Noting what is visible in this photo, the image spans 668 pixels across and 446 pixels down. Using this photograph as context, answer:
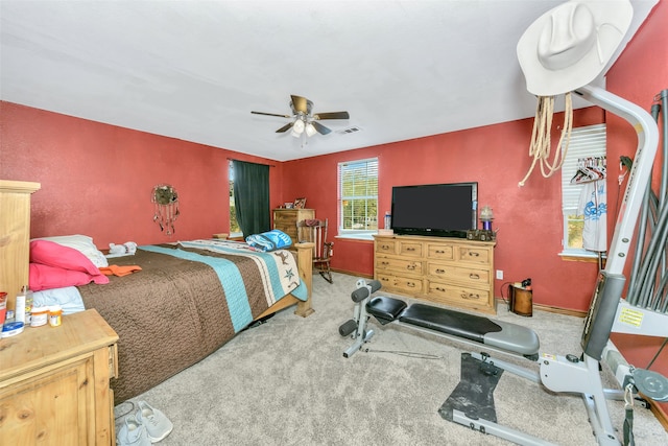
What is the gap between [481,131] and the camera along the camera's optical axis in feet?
11.4

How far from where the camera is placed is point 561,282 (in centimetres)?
303

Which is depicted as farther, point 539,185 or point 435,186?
point 435,186

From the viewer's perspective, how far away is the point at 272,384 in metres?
1.79

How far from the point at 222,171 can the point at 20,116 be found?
237cm

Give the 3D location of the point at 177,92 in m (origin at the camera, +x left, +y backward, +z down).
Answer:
(1.56, -2.52, -1.30)

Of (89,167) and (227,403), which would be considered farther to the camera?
(89,167)

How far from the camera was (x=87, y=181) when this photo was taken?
3.24 metres

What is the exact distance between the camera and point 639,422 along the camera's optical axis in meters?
1.46

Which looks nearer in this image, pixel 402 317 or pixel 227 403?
pixel 227 403

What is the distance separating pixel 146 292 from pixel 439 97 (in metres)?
3.12

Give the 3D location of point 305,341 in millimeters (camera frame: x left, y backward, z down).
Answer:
(270, -2373, 1108)

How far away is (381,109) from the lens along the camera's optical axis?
9.55 ft

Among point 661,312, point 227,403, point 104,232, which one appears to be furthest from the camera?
point 104,232

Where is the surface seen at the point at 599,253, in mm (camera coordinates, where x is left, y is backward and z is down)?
(-2851, -2711, 325)

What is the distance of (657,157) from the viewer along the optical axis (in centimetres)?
148

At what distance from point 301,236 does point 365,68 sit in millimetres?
3403

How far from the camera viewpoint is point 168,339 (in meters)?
1.81

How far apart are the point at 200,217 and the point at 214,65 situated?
2.98m

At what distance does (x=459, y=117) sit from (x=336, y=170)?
2406mm

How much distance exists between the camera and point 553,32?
3.80 ft

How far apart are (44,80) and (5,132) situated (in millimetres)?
1037

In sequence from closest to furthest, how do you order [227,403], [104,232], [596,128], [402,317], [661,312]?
[661,312], [227,403], [402,317], [596,128], [104,232]
